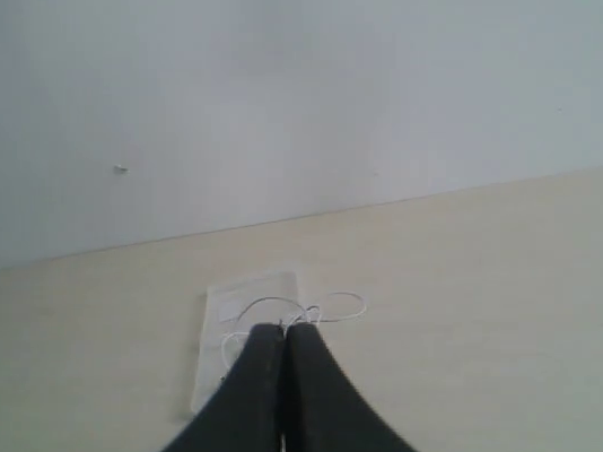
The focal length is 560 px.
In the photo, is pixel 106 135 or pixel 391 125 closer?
pixel 391 125

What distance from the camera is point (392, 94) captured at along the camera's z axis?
2.027 feet

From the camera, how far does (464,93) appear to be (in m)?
0.605

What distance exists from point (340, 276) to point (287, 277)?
0.214ft

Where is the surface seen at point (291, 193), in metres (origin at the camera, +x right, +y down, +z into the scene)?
(-0.013, -0.042, 0.724)

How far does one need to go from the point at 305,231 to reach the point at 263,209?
6.7 centimetres

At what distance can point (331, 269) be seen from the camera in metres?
0.637

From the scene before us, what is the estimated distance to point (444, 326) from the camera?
51.8 cm

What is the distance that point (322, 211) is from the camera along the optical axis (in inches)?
28.77

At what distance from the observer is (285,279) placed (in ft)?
2.120

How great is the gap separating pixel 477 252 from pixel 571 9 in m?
0.250

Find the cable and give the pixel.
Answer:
[329, 305]

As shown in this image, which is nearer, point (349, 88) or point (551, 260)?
point (551, 260)

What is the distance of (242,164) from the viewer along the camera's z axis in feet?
2.319

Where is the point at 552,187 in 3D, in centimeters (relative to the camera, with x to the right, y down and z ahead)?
(28.7, -4.5, 65.1)

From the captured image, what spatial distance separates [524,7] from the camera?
542mm

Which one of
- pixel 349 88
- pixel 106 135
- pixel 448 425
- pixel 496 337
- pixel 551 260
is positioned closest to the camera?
pixel 448 425

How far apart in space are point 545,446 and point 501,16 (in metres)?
0.389

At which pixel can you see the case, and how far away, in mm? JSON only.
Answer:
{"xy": [218, 312], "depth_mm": 629}
